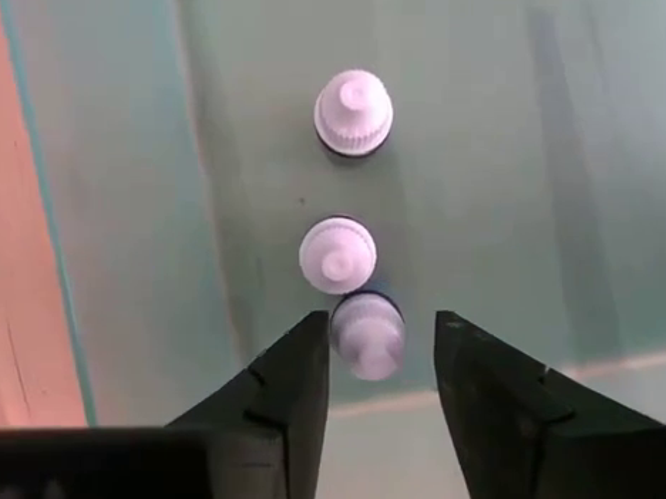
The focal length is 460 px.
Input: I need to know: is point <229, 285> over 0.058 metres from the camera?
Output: yes
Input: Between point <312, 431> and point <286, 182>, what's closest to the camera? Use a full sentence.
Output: In this photo, of point <312, 431> and point <286, 182>, the one closer to the camera is point <312, 431>.
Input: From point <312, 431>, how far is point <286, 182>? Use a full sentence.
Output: Point <286, 182> lies at a distance from point <312, 431> of about 0.080 metres.
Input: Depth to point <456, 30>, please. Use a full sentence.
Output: In this image, the depth of point <456, 30> is roughly 0.134 metres.
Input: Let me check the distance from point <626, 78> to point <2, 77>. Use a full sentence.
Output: A string stretched from point <626, 78> to point <2, 77> would measure 0.186 metres.
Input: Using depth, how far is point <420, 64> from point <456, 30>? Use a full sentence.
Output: The segment joining point <420, 64> and point <456, 30> has a length of 0.014 metres.
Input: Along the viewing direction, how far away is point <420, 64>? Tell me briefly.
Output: The image puts point <420, 64> at a depth of 0.135 metres.
